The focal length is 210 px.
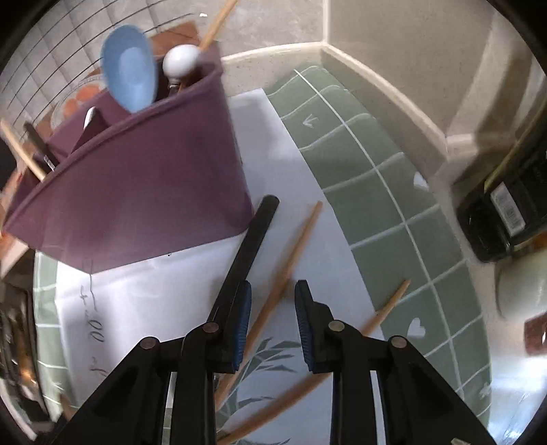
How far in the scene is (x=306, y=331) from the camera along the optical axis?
8.3cm

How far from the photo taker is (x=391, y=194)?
0.138 meters

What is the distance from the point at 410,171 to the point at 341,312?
4.52 inches

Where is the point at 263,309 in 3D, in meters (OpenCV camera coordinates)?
(-0.006, 0.048, 0.125)

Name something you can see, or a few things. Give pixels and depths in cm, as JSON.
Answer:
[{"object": "chopstick", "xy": [290, 260], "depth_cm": 13.5}, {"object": "cloth", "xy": [393, 192], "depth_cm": 13.8}]

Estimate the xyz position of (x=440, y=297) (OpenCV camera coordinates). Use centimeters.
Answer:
(11.9, 4.6, 10.9)

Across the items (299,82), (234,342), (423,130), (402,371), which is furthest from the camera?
(299,82)

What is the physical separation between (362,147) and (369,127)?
22 millimetres

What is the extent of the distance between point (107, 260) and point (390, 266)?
0.687ft

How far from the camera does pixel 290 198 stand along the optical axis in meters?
0.153

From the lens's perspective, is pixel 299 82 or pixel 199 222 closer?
pixel 199 222

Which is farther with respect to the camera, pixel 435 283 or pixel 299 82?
pixel 299 82

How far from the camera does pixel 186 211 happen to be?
0.106 m

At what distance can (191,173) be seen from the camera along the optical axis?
0.083m

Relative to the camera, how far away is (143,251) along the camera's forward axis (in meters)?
0.130

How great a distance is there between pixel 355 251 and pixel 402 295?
0.150ft

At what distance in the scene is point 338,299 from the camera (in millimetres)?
123

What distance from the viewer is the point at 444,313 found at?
10.4cm
